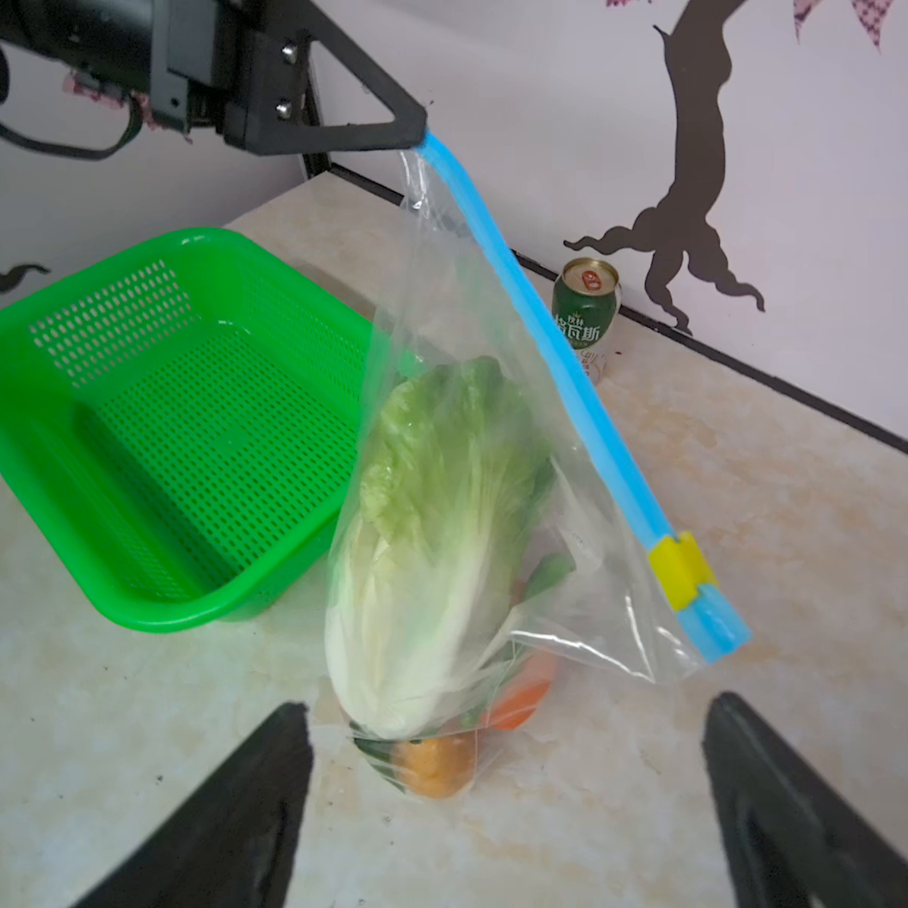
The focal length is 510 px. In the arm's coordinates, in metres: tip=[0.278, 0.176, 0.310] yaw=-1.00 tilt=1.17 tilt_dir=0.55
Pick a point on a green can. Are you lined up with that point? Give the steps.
Green can: pixel (584, 317)
Spot straight below the gripper: (482, 842)
Gap right in the image ≈ 0.086 m
Gap up in the image ≈ 0.357 m
Image right, in the arm's axes = (cos(yaw), sin(yaw)) = (cos(-1.00), sin(-1.00)) = (0.540, -0.841)
Image up, in the arm's axes = (-sin(yaw), cos(yaw)) = (0.841, 0.540)
Move = gap right * image right + gap up * image up = 0.086 * (0.540, -0.841) + 0.357 * (0.841, 0.540) = (0.347, 0.120) m
Goal = tip + move = (0.278, 0.176) + (0.347, 0.120) = (0.625, 0.296) m
Length of the move = sqrt(0.347^2 + 0.120^2) = 0.367 m
Lined up (within 0.02 m)? 0.367 >= 0.02, so no
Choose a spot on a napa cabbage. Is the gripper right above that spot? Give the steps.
Napa cabbage: pixel (431, 535)
Spot straight below the gripper: (482, 842)
Gap right in the image ≈ -0.024 m
Gap up in the image ≈ 0.082 m
Image right, in the arm's axes = (cos(yaw), sin(yaw)) = (cos(-1.00), sin(-1.00)) = (0.540, -0.841)
Image up, in the arm's axes = (-sin(yaw), cos(yaw)) = (0.841, 0.540)
Move = gap right * image right + gap up * image up = -0.024 * (0.540, -0.841) + 0.082 * (0.841, 0.540) = (0.056, 0.064) m
Goal = tip + move = (0.278, 0.176) + (0.056, 0.064) = (0.334, 0.240) m
Length of the move = sqrt(0.056^2 + 0.064^2) = 0.085 m
Lined up (within 0.02 m)? 0.085 >= 0.02, so no
